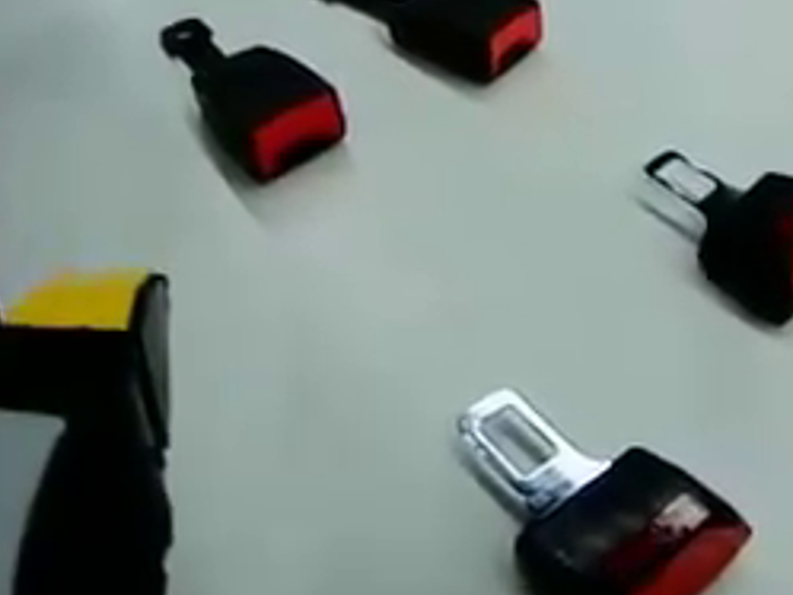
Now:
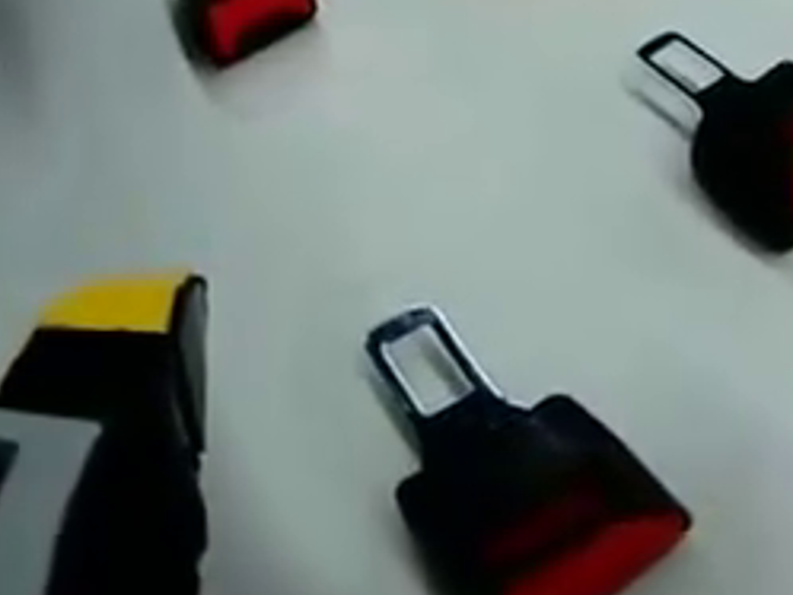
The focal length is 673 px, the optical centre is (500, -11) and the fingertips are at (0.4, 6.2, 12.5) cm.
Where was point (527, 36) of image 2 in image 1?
[540, 155]
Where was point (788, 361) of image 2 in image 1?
out of view
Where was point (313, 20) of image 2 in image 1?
[342, 141]
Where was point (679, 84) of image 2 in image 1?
[682, 195]
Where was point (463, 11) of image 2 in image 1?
[477, 131]
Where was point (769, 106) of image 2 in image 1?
[763, 210]
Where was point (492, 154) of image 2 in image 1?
[528, 259]
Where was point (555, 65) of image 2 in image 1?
[566, 181]
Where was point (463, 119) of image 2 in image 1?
[497, 230]
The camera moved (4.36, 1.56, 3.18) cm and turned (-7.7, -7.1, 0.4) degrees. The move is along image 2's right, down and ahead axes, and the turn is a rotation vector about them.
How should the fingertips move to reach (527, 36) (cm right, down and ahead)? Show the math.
Same point in image 1: (540, 155)
Lens distortion: small
Without the rotation = (540, 155) rotated by (7.7, 7.1, -0.4) degrees = (624, 63)
Parallax in x = 624 − 527 = 97 px
Pixels from centre = 624 − 500 = 124 px
Depth = (focal length × move right − pixels from centre × move ahead) ÷ parallax = (673 × 4.36 − 124 × 3.18) ÷ 97 = (2934.28 − 394.32) ÷ 97 = 2539.96 ÷ 97 = 26.2 cm
Right of the camera = (x − centre x) × depth ÷ focal length = (527 − 500) × 26.2 ÷ 673 = 1.1 cm
Down from the camera = (y − centre y) × depth ÷ focal length = (36 − (-11)) × 26.2 ÷ 673 = 1.8 cm
From the fingertips = (right, down, depth) − fingertips = (1.1, 1.8, 26.2) − (0.4, 6.2, 12.5) = (0.7, -4.4, 13.7) cm
Between the fingers? no
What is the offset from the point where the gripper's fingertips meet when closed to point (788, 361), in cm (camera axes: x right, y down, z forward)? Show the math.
Same point in image 1: out of view, so can't triangulate
Depth by eye ≈ 14.6 cm
Right of the camera ≈ 7.6 cm
Down from the camera ≈ 9.8 cm
From the fingertips = (right, down, depth) − fingertips = (7.6, 9.8, 14.6) − (0.4, 6.2, 12.5) = (7.2, 3.6, 2.1) cm
Between the fingers? no
